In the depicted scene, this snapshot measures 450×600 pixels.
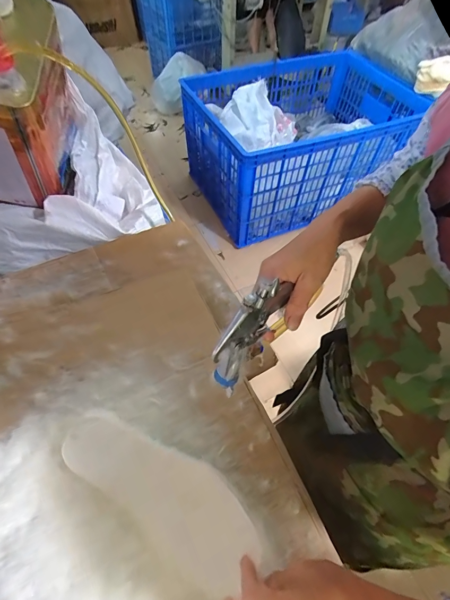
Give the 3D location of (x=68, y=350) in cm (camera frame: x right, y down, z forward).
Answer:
(-23.1, 7.4, 47.2)

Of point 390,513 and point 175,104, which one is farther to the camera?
point 175,104

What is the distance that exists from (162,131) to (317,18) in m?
1.284

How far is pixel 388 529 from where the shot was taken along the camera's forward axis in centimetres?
39.7

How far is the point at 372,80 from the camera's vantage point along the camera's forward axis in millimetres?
1696

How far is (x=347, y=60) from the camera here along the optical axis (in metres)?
1.768

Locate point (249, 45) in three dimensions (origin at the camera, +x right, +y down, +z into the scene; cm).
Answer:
(17.2, -177.3, 223.8)

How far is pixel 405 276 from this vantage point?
0.224m

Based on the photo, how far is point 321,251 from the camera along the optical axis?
1.098ft

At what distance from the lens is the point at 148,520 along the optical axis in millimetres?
361

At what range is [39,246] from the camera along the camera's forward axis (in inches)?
26.04

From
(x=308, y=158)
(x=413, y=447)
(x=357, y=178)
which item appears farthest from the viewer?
(x=357, y=178)

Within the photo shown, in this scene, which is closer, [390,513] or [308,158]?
[390,513]

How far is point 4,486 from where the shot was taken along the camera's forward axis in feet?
1.217

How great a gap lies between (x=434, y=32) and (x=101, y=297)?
6.325 feet

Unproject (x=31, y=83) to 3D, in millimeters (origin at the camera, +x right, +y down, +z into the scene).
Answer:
(-313, -351, 519)

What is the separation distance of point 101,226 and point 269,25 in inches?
90.11

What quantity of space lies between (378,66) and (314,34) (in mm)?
956

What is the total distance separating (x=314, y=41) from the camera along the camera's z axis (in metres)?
2.243

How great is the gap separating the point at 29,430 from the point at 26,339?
0.136m

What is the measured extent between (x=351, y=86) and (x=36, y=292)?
2001mm

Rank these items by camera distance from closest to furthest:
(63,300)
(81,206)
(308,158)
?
(63,300) < (81,206) < (308,158)

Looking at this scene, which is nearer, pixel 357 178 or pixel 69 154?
pixel 69 154
